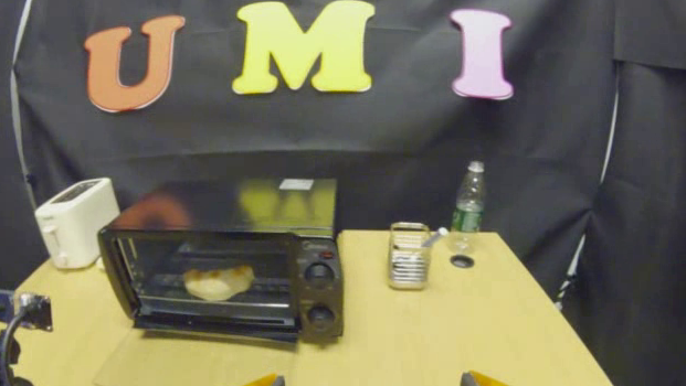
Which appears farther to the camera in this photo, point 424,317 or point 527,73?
point 527,73

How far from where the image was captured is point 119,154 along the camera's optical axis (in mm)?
831

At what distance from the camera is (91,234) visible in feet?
2.106

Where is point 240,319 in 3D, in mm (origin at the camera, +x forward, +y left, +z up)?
(455, 148, -196)

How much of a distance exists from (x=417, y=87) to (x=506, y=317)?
2.198ft

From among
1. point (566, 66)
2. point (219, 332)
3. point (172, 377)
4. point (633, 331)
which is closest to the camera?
point (172, 377)

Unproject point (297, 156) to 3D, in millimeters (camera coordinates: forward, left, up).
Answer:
(924, 119, 112)

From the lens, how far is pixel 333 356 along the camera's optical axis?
42.3 cm

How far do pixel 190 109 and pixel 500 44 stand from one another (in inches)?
33.80

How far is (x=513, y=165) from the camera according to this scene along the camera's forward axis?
92.5 cm

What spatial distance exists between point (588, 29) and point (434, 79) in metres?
0.585

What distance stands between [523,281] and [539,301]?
6.9cm

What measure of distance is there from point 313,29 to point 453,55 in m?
0.376

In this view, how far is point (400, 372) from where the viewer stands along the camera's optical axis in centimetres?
39.2

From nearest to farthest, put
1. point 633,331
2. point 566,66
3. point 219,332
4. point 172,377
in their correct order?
point 172,377 → point 219,332 → point 633,331 → point 566,66

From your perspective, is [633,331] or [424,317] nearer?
[424,317]

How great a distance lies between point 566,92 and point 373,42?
1.890 ft

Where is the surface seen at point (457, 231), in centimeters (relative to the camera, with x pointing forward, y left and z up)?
(75.1, -25.4, -9.1)

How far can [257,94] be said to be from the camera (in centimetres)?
88.6

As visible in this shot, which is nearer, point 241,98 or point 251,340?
point 251,340

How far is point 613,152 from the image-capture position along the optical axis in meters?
0.851

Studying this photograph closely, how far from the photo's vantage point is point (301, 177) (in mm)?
934

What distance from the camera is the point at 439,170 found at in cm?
93.2
